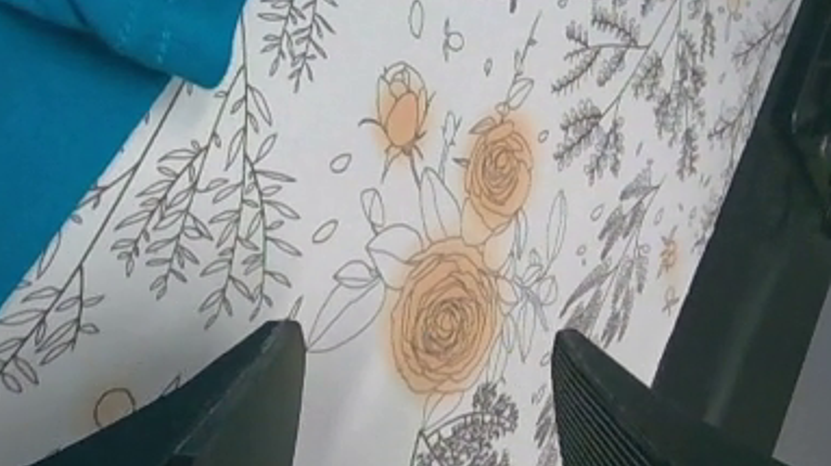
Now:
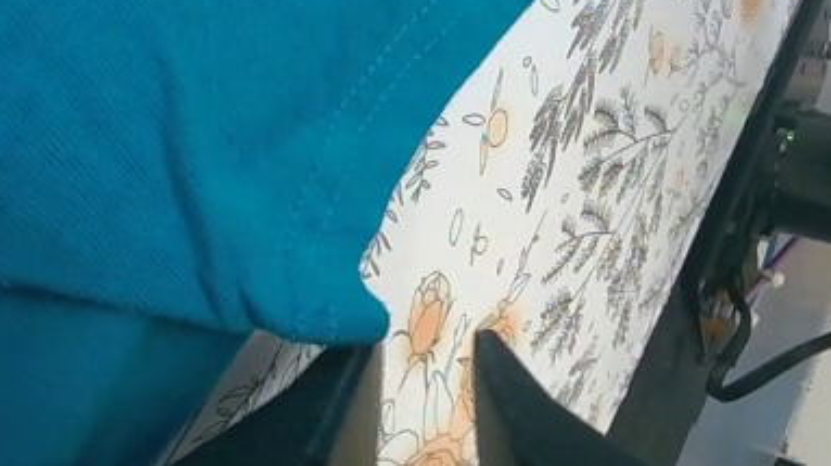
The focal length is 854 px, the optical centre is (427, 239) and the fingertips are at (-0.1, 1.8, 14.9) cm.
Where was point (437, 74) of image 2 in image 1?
out of view
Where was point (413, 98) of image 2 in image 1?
out of view
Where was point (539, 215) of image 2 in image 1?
[530, 17]
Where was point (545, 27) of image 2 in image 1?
out of view
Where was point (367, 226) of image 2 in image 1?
out of view
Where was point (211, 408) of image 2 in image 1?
[151, 165]
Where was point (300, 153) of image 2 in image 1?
out of view
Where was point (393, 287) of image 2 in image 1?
[347, 72]
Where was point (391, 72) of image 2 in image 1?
out of view
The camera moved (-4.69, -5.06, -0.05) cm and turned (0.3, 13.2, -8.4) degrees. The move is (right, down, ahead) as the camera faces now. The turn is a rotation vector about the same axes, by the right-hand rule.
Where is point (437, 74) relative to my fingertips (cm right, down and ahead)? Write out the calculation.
Same point in image 1: out of view, so can't triangulate
Estimated depth ~ 14.0 cm
Right of the camera = (x - centre x) * depth / focal length = (437 - 427) * 14.0 / 854 = 0.2 cm
Down from the camera = (y - centre y) * depth / focal length = (74 - 239) * 14.0 / 854 = -2.7 cm
Offset = (right, down, depth) - fingertips = (0.2, -2.7, 14.0) - (-0.1, 1.8, 14.9) = (0.3, -4.5, -0.9) cm
Between the fingers? no
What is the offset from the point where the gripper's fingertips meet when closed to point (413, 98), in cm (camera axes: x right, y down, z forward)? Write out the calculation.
Same point in image 1: out of view, so can't triangulate
Estimated depth ~ 13.8 cm
Right of the camera = (x - centre x) * depth / focal length = (413 - 427) * 13.8 / 854 = -0.2 cm
Down from the camera = (y - centre y) * depth / focal length = (98 - 239) * 13.8 / 854 = -2.3 cm
Offset = (right, down, depth) - fingertips = (-0.2, -2.3, 13.8) - (-0.1, 1.8, 14.9) = (-0.1, -4.1, -1.1) cm
Between the fingers? no
